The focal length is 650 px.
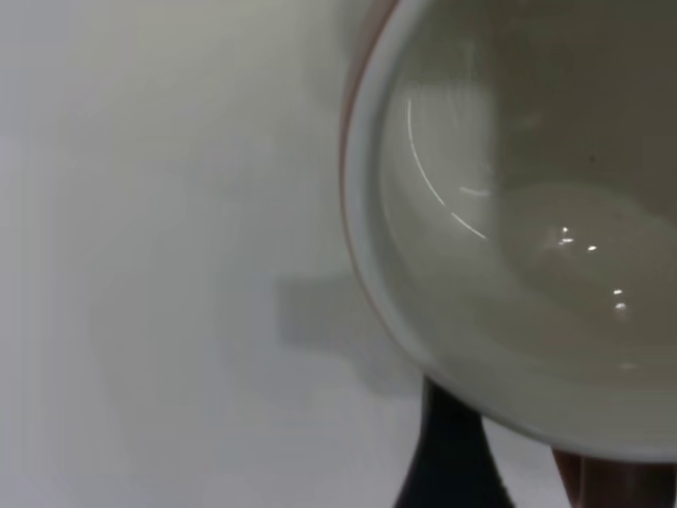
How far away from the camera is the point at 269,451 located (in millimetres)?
233

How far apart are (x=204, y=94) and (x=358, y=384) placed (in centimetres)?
10.4

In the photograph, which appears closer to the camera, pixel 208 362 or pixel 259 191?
pixel 259 191

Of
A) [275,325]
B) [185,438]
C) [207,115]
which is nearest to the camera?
[207,115]

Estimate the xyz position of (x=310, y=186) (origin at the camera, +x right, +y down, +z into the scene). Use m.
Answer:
(-0.011, -0.023, 0.196)

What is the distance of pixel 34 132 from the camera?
8.11 inches

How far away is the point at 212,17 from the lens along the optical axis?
0.605 feet

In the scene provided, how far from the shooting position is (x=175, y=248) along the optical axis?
0.692 ft

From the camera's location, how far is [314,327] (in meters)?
0.212

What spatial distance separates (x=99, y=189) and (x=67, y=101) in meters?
0.028

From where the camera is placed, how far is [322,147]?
7.52 inches

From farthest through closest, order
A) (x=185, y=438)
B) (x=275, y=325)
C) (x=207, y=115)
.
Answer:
(x=185, y=438), (x=275, y=325), (x=207, y=115)

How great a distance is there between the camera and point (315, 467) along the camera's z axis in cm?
23.0

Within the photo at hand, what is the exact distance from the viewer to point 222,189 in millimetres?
201

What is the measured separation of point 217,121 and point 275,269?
0.162 ft

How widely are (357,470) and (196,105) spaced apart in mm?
133

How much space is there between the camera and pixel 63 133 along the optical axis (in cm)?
20.4

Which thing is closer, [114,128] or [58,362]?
[114,128]

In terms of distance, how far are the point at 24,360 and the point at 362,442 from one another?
124mm

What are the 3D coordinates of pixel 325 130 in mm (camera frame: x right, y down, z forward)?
(-6, -38, 189)

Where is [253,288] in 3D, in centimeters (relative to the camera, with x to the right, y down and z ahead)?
(-3.0, 0.9, 21.2)

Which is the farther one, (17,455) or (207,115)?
(17,455)
